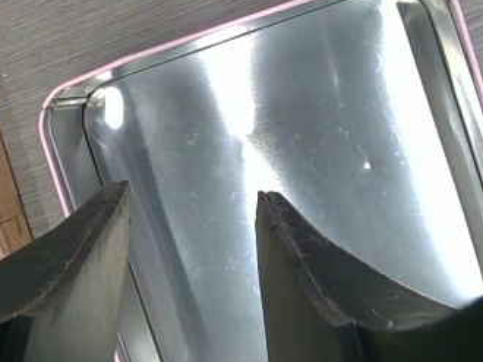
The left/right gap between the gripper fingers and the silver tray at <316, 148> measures 6 cm right.
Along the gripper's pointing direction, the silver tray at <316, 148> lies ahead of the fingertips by 9 cm.
